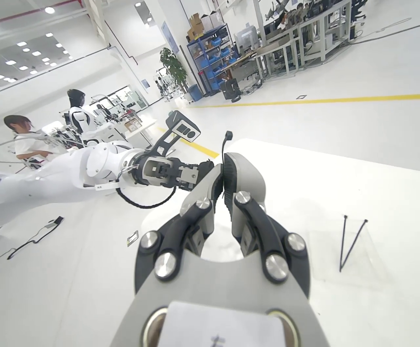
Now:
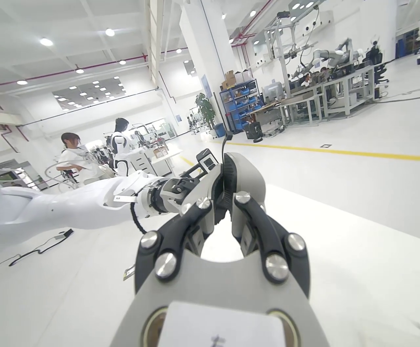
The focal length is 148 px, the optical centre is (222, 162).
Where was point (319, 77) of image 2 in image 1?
[296, 17]
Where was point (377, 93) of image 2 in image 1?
[352, 32]
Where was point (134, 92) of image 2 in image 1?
[81, 55]
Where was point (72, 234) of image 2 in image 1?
[63, 221]
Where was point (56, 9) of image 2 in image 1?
out of view
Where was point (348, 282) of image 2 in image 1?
[303, 200]
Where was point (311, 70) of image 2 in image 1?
[286, 7]
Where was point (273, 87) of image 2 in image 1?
[247, 33]
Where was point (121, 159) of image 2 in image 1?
[90, 138]
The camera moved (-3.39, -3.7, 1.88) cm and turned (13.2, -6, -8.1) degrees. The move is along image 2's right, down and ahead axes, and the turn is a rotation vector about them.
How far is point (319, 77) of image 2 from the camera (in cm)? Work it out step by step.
In image 1: (296, 17)
Lens distortion: small
With the camera's turn undone = (296, 17) rotated by (-13.2, 6, 8.1) degrees = (318, 77)
Parallax in x = 318 - 319 = -1 px, too small to triangulate
Estimated depth: about 337.0 cm
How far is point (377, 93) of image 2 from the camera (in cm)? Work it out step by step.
In image 1: (352, 32)
Lens distortion: small
With the camera's turn undone = (352, 32) rotated by (-13.2, 6, 8.1) degrees = (374, 92)
Parallax in x = 374 - 377 = -3 px, too small to triangulate
Estimated depth: about 331.9 cm
